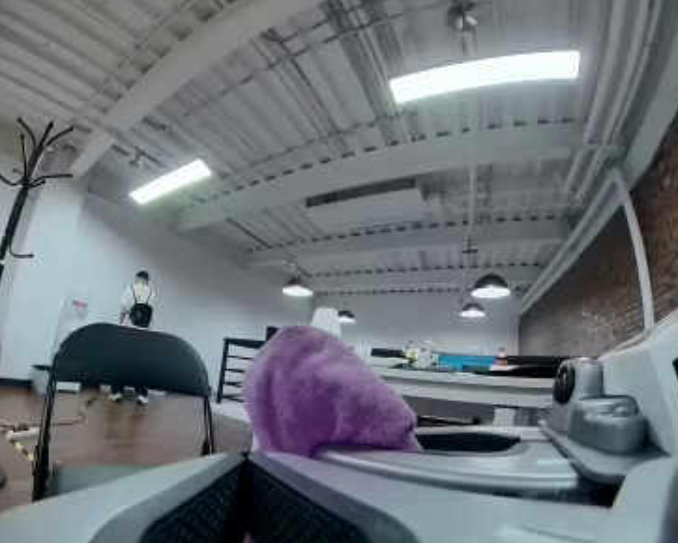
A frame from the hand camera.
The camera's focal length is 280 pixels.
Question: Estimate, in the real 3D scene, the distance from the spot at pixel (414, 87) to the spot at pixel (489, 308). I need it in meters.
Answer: 4.831 m.

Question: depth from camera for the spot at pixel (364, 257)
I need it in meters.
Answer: 5.598 m.

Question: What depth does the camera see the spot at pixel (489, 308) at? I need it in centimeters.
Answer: 559.2 cm.

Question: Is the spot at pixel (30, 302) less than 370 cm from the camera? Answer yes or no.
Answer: Yes.

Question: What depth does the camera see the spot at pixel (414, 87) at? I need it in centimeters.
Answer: 181.5 cm.

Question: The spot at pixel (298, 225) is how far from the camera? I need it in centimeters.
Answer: 470.9 cm.

